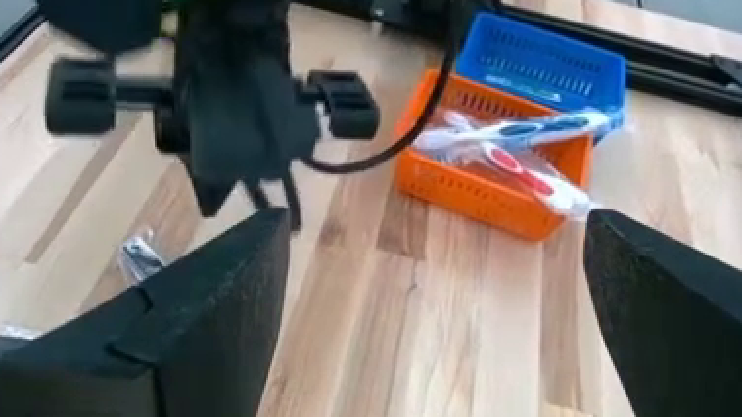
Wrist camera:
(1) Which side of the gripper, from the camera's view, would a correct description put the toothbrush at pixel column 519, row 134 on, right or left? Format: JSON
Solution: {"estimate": "right"}
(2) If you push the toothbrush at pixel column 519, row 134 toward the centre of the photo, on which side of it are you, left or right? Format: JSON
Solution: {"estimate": "right"}
